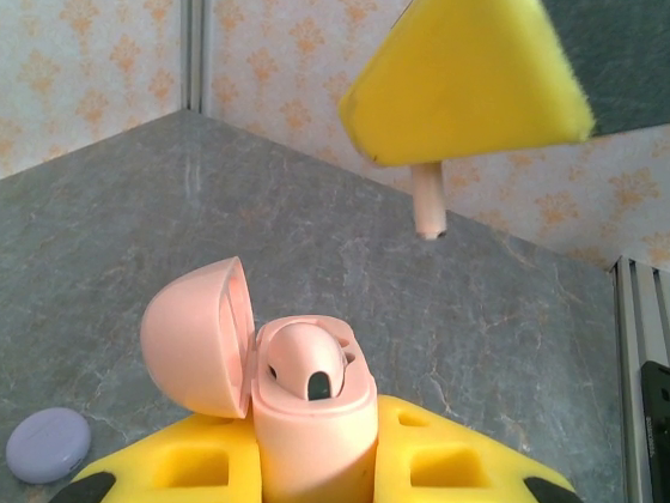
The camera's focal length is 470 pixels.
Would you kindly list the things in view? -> Open pink earbud case with an earbud, yellow wedge on a stick, round lilac object, black object at the right edge, yellow gripper fingers
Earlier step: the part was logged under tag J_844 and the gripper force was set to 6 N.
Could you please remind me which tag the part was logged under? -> The part was logged under tag J_844.
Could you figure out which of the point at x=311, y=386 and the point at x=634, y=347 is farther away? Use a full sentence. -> Between the point at x=311, y=386 and the point at x=634, y=347, the more distant from the lens is the point at x=634, y=347.
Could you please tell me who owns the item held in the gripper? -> Can't tell from the photo.
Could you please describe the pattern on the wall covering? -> Orange floral motifs on a pale background
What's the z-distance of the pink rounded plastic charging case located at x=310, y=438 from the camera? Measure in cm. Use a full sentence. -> The pink rounded plastic charging case located at x=310, y=438 is at a depth of 6.7 cm.
